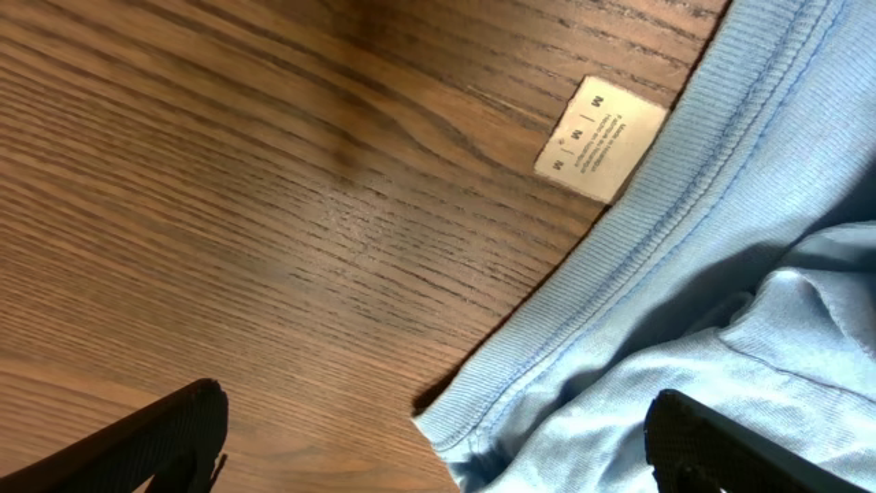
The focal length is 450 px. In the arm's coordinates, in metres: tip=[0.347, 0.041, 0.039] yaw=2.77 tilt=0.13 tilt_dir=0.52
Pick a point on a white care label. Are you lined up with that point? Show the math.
White care label: pixel (607, 130)
Spot straight below the gripper: (450, 275)
Error right in the picture ~ 0.038 m
Error up in the picture ~ 0.047 m
Picture right, in the arm's axes = (cos(yaw), sin(yaw)) = (cos(2.77), sin(2.77)) = (-0.932, 0.363)
Picture up, in the arm's axes = (-sin(yaw), cos(yaw)) = (-0.363, -0.932)
Move = error right * picture right + error up * picture up = 0.038 * (-0.932, 0.363) + 0.047 * (-0.363, -0.932) = (-0.052, -0.030) m
New position = tip + move = (0.347, 0.041) + (-0.052, -0.030) = (0.295, 0.011) m
Length of the move = sqrt((-0.052)**2 + (-0.030)**2) = 0.060 m
Lined up (within 0.02 m)? 0.060 >= 0.02, so no
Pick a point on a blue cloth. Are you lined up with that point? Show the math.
Blue cloth: pixel (706, 300)
Spot straight below the gripper: (450, 275)
Error right in the picture ~ 0.078 m
Error up in the picture ~ -0.004 m
Picture right, in the arm's axes = (cos(yaw), sin(yaw)) = (cos(2.77), sin(2.77)) = (-0.932, 0.363)
Picture up, in the arm's axes = (-sin(yaw), cos(yaw)) = (-0.363, -0.932)
Move = error right * picture right + error up * picture up = 0.078 * (-0.932, 0.363) + (-0.004) * (-0.363, -0.932) = (-0.071, 0.032) m
New position = tip + move = (0.347, 0.041) + (-0.071, 0.032) = (0.276, 0.073) m
Length of the move = sqrt((-0.071)**2 + 0.032**2) = 0.078 m
Lined up (within 0.02 m)? 0.078 >= 0.02, so no
